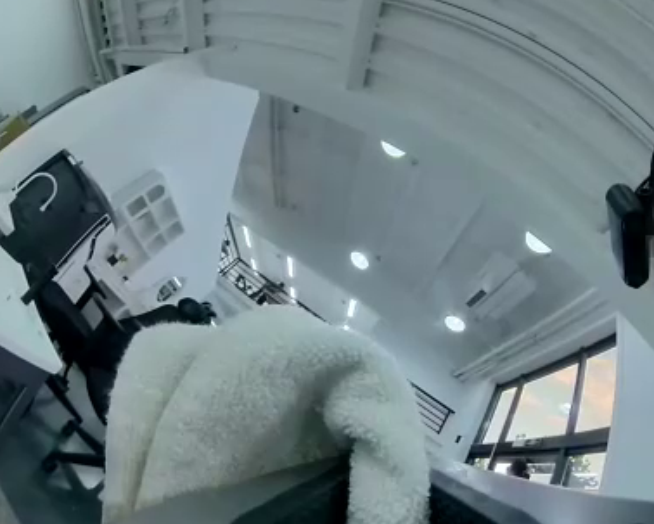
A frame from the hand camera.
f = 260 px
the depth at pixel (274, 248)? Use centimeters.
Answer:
~1060.6 cm
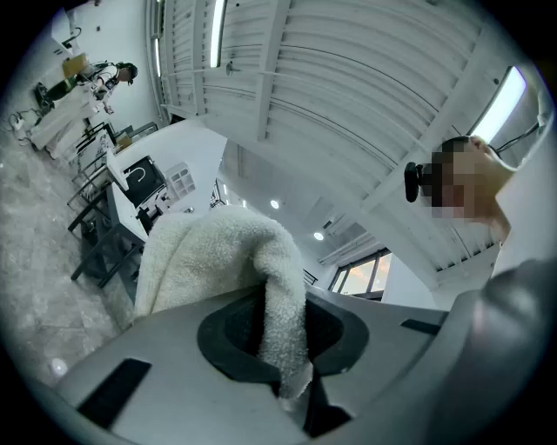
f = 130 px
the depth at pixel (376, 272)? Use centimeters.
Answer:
~379.7 cm
